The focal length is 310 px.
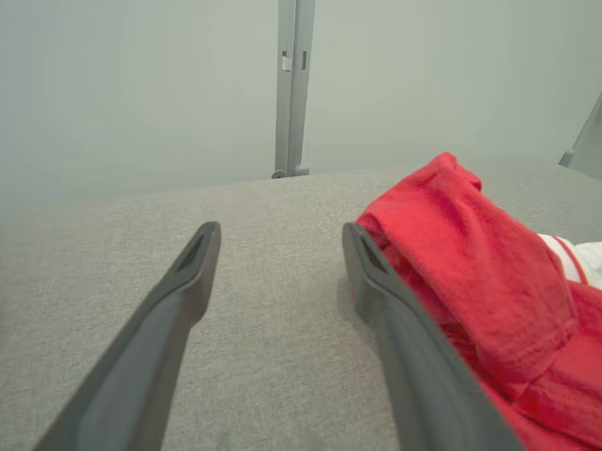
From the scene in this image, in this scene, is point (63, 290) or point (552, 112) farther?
point (552, 112)

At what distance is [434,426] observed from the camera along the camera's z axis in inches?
2.30

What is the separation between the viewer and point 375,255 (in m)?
0.095

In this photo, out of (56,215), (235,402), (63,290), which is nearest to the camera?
(235,402)

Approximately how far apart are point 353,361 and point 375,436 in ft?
0.138

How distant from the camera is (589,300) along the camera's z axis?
184 millimetres

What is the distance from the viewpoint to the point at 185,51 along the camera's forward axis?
1.597 ft

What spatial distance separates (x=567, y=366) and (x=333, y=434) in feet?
0.404

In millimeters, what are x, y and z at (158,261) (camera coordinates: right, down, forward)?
(-121, 31, 250)

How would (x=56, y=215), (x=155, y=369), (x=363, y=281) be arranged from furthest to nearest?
(x=56, y=215), (x=363, y=281), (x=155, y=369)

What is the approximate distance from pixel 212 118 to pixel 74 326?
462mm

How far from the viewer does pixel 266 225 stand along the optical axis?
0.993 ft

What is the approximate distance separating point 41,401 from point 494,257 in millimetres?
257

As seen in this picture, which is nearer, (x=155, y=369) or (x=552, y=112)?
(x=155, y=369)

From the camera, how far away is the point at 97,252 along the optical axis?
0.251 m

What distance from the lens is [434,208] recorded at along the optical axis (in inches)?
7.29

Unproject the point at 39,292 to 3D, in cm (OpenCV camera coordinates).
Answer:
(-19.8, 5.1, 21.1)

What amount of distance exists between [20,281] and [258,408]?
0.209 m

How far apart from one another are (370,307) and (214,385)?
0.135 m

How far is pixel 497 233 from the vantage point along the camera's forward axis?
16.7 centimetres

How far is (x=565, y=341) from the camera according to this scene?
16.3 cm

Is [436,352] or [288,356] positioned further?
[288,356]

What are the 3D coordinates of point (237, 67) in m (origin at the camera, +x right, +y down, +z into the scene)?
(-0.113, -0.283, 0.531)
